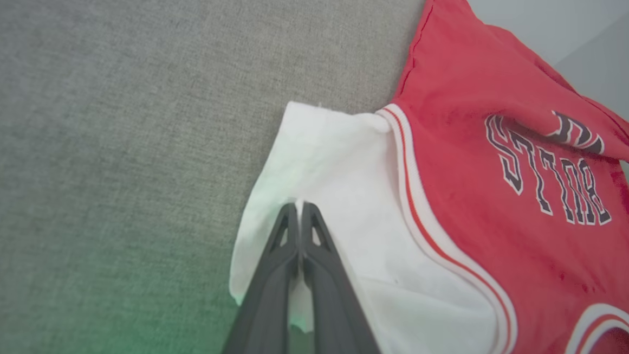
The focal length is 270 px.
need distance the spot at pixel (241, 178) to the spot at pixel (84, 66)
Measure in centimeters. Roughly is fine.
7 cm
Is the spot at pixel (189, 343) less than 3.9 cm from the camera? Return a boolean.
false
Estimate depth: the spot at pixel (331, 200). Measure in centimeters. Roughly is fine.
11 cm
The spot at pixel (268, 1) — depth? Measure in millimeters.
144 mm
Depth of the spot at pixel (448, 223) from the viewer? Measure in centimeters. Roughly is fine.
13 cm
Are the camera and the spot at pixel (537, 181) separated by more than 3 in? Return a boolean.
true
